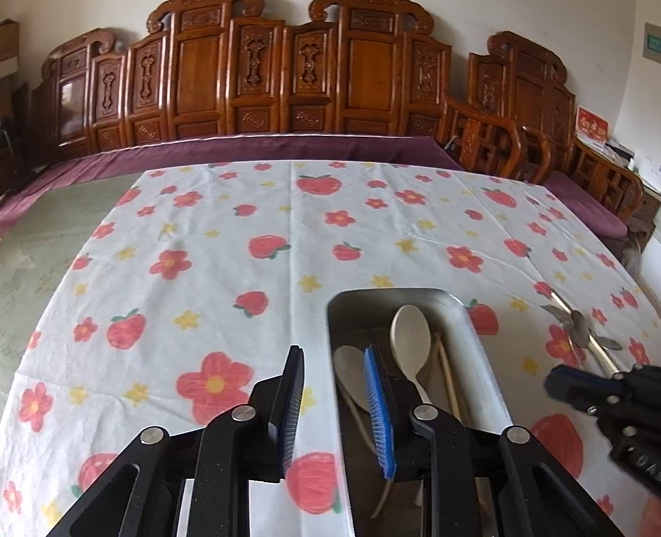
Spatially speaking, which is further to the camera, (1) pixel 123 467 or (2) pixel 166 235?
(2) pixel 166 235

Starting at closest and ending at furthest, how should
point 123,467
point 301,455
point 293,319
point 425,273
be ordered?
point 123,467 → point 301,455 → point 293,319 → point 425,273

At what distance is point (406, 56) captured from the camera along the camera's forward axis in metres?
1.013

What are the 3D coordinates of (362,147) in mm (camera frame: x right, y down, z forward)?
(113, -428, 1018)

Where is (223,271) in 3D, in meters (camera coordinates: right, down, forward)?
(-0.124, 0.003, 0.342)

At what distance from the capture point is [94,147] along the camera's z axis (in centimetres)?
103.4

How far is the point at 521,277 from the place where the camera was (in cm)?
37.1

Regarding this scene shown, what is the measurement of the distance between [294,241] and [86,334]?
0.283 meters

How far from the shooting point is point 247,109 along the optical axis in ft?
3.544

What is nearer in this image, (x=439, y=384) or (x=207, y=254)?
(x=439, y=384)

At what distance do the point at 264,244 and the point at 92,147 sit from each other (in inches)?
52.71

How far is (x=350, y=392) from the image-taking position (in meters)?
0.223

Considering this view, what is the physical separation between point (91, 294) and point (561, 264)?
693mm

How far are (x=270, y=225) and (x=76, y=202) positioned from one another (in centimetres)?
46.7

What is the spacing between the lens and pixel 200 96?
1.030 metres

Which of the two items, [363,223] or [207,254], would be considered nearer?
[207,254]

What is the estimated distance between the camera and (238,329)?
11.09 inches

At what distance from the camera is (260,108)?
1.085m

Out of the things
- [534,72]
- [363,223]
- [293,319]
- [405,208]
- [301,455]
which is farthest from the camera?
[534,72]

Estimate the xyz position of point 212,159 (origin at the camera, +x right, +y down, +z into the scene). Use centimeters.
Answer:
(-37.5, -34.9, 88.6)

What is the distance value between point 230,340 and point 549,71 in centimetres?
176.4

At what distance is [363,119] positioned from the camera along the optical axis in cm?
114.0

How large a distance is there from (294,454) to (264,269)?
211 millimetres
